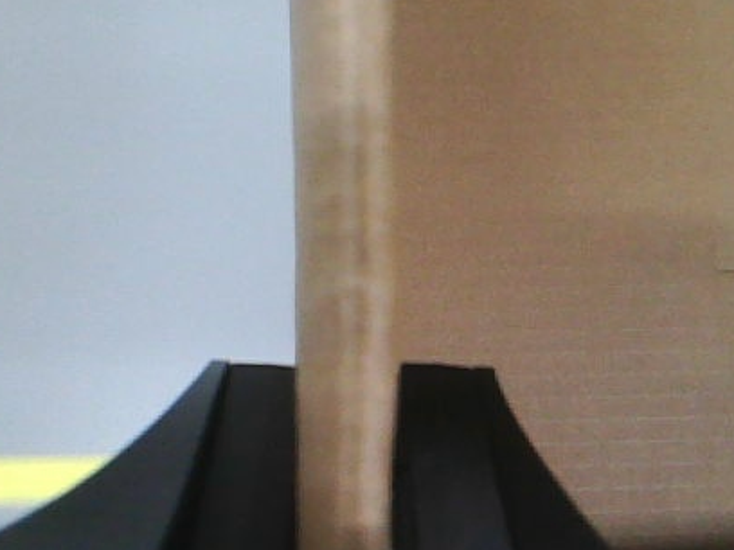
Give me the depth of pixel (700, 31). 324 mm from the camera.
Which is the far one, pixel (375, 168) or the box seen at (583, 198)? The more distant is the box seen at (583, 198).
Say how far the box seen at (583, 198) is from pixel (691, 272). About 45 mm apart.
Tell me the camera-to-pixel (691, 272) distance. Depth: 315 mm.
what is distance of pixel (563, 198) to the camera Depth: 311 mm.
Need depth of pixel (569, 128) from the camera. It's 315 mm away.
